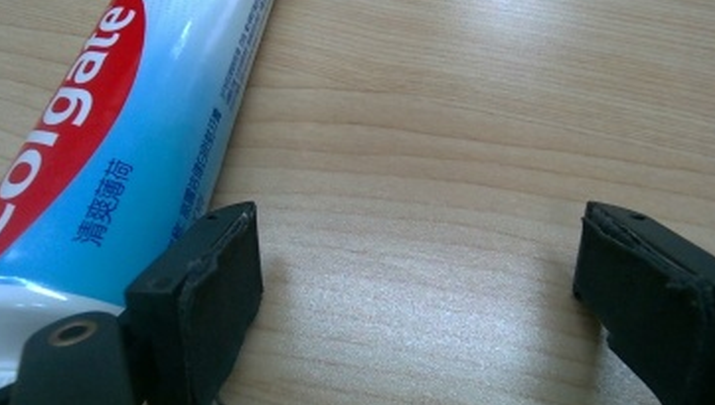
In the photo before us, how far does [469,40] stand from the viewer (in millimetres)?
147

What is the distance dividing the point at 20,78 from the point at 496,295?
165mm

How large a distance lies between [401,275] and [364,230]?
1.6 cm

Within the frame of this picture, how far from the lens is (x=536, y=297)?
106 millimetres

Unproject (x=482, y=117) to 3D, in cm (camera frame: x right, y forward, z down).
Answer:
(3.9, 13.2, -2.6)

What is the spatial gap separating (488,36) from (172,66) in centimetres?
10.3

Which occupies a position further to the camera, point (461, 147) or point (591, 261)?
point (461, 147)

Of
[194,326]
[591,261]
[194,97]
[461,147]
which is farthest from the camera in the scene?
[461,147]

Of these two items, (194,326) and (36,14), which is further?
(36,14)

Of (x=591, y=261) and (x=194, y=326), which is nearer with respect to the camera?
(x=194, y=326)

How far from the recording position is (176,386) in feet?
0.204

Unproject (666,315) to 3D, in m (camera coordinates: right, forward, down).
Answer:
(0.049, 0.064, 0.018)

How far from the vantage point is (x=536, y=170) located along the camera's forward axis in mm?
122

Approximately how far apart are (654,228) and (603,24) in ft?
0.348

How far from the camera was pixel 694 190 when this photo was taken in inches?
4.60

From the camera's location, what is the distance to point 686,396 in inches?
2.39

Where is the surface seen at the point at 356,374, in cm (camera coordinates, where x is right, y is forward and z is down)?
(0.0, 9.9, 4.0)

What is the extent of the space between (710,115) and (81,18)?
217 mm

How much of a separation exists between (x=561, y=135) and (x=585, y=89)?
2.1 cm

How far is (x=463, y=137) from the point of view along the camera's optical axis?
12.8 cm

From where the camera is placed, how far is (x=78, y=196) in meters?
0.083

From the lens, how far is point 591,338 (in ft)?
0.329

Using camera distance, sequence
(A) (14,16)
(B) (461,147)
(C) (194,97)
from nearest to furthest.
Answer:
(C) (194,97) < (B) (461,147) < (A) (14,16)
